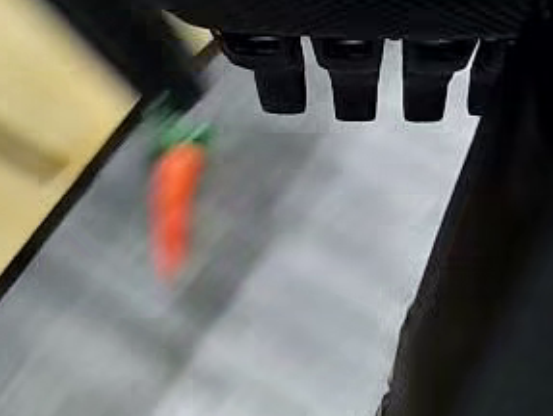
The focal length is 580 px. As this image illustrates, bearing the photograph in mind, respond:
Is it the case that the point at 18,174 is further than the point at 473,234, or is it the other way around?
the point at 18,174

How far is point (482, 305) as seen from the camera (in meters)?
0.065

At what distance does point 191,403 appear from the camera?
0.654 metres

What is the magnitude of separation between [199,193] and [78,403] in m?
0.251

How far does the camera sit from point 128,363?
0.682 meters

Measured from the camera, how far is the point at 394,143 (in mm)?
695

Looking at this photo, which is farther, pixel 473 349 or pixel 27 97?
pixel 27 97

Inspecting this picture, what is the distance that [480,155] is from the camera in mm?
66

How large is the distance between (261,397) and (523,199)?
24.30 inches

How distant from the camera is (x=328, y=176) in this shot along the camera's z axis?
698 mm

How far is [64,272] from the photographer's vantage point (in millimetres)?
725

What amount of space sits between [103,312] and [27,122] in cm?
23.1

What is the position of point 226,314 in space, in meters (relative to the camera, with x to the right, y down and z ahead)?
(-0.051, 0.115, 0.674)

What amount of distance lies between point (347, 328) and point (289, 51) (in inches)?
21.73

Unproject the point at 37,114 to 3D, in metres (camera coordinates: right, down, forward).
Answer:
(-0.206, -0.085, 0.579)

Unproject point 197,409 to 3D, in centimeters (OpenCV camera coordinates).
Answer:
(-7.7, 20.7, 65.2)

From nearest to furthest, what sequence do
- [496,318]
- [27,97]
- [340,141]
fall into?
1. [496,318]
2. [27,97]
3. [340,141]

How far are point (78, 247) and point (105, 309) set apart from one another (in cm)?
8.0

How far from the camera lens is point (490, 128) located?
6.4cm

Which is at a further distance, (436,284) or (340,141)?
(340,141)

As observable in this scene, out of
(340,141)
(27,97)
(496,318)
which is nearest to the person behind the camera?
(496,318)

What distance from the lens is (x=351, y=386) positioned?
0.624 m
